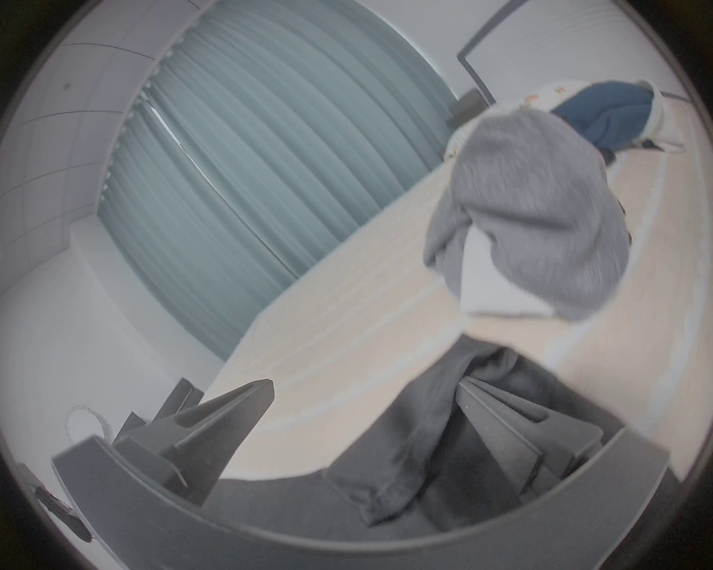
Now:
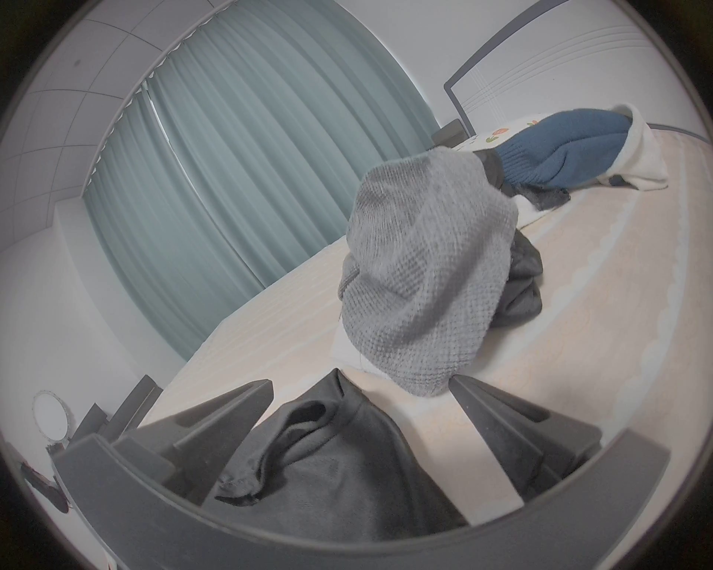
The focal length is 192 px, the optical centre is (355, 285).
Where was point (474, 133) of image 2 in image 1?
[493, 101]
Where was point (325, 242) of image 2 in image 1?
[356, 223]
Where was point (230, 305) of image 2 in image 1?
[263, 300]
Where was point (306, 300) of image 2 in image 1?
[369, 275]
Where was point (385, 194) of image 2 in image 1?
[503, 142]
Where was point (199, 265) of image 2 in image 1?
[228, 264]
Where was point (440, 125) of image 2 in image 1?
[456, 96]
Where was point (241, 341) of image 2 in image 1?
[297, 328]
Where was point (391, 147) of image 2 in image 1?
[410, 122]
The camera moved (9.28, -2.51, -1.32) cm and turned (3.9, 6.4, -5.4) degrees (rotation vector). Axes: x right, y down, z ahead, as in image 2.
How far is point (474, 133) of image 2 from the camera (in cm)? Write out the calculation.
Same point in image 1: (493, 101)
Lens distortion: too large to triangulate
Estimated depth ≈ 75.9 cm
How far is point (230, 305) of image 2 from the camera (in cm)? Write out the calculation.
Same point in image 1: (263, 300)
Lens distortion: too large to triangulate
Estimated depth ≈ 144.1 cm
